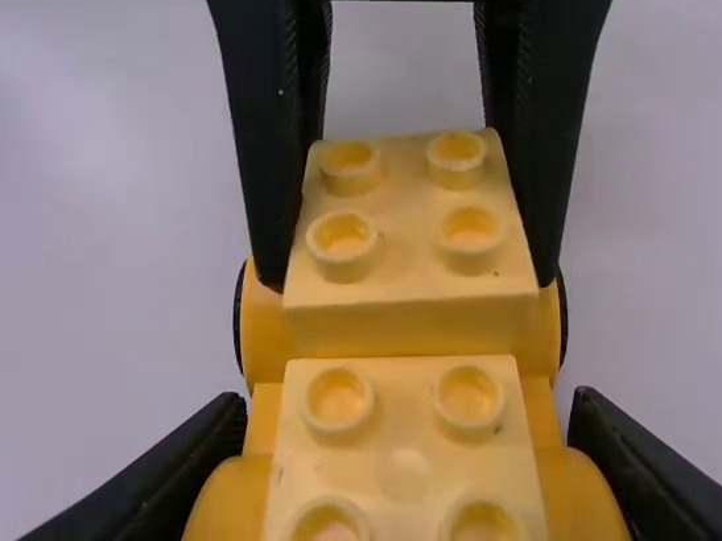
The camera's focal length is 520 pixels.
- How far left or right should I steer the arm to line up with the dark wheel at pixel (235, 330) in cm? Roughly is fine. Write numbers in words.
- Three centimetres left
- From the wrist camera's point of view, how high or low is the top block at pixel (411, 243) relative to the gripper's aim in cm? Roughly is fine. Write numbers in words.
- Four centimetres up
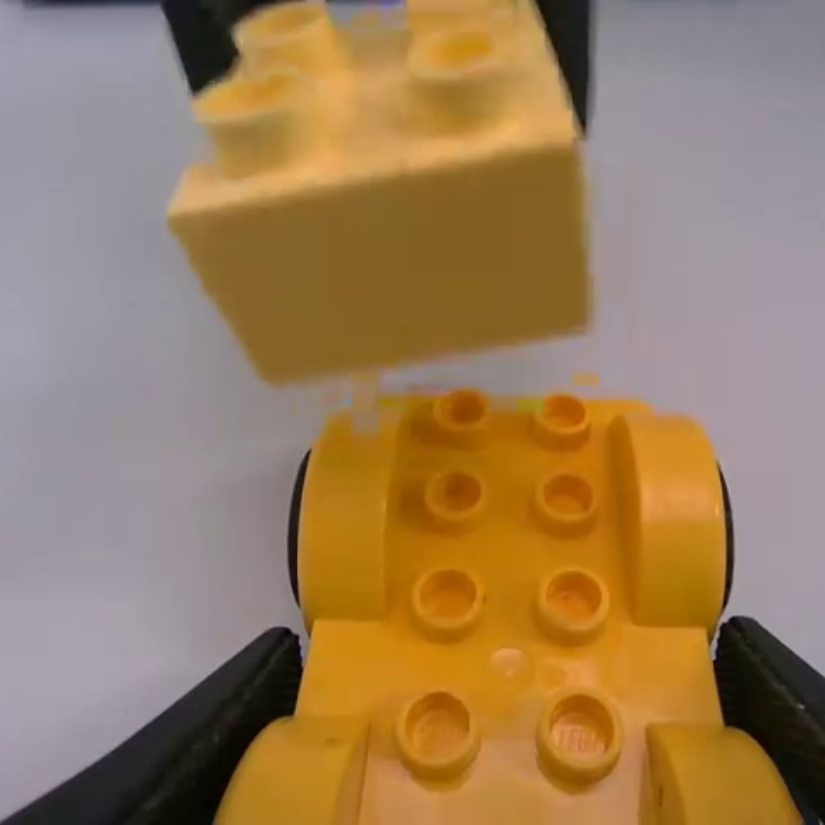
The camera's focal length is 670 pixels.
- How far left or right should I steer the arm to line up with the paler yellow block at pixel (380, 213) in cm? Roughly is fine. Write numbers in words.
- One centimetre left
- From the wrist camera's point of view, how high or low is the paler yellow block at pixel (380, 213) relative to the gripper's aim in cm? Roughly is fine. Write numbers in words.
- Six centimetres up
